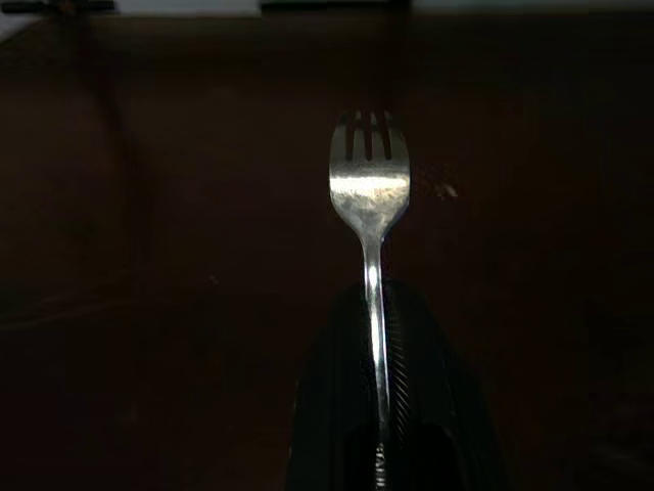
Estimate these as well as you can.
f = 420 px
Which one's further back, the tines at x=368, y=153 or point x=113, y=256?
Point x=113, y=256 is the farther one.
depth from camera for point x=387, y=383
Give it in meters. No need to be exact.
The camera is 0.08 meters from point x=387, y=383.
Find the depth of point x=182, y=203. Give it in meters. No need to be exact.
Its depth is about 0.25 meters.
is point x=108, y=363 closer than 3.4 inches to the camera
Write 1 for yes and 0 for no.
0
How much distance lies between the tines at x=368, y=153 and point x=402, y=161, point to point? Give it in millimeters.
Around 10 millimeters, point to point.
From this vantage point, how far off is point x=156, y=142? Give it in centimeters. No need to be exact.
Close to 30 centimeters.
